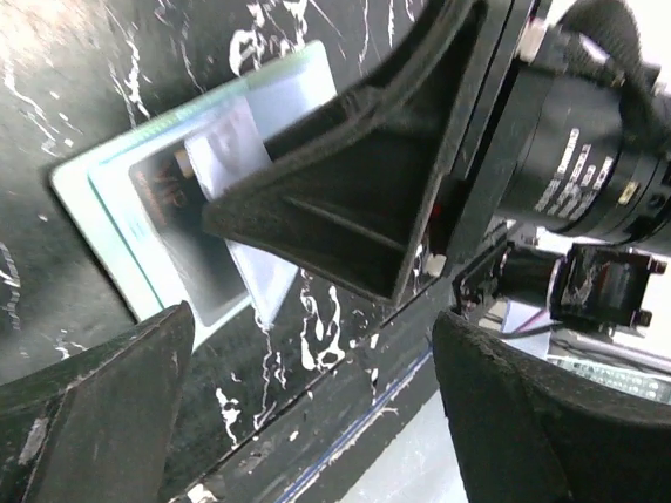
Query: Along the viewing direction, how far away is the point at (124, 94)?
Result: Around 178 mm
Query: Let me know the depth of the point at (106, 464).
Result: Around 88 mm
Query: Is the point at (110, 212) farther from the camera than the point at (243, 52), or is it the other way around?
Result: The point at (243, 52)
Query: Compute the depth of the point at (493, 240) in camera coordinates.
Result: Around 494 mm
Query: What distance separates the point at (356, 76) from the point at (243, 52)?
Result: Around 86 mm
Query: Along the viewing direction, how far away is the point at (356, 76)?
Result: Around 281 mm
